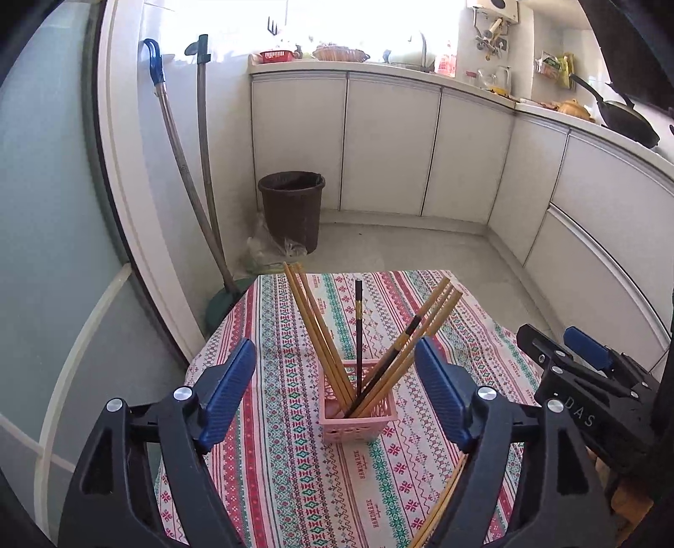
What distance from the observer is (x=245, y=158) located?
3.093 feet

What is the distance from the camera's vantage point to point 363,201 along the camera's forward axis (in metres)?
1.18

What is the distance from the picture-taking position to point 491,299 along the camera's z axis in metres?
0.90

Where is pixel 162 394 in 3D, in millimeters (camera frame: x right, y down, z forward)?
(-282, 192, 318)

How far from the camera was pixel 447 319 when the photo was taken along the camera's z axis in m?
0.45

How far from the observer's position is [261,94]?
2.792ft

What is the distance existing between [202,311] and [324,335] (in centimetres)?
56.0

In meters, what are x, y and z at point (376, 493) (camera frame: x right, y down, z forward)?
(0.048, 0.263, 0.228)

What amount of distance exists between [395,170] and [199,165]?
820 mm

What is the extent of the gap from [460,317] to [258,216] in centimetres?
83.4

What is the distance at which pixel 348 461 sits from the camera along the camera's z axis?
0.26 m

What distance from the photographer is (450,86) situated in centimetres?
79.8

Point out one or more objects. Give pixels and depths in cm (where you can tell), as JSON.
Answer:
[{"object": "pink basket", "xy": [358, 417]}, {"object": "dark bin", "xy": [292, 206], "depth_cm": 88.8}]

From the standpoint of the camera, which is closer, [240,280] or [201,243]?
[201,243]

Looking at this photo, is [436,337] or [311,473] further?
[436,337]

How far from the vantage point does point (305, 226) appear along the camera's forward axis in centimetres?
96.5

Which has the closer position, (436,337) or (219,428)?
(219,428)

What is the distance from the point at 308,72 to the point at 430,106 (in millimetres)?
527
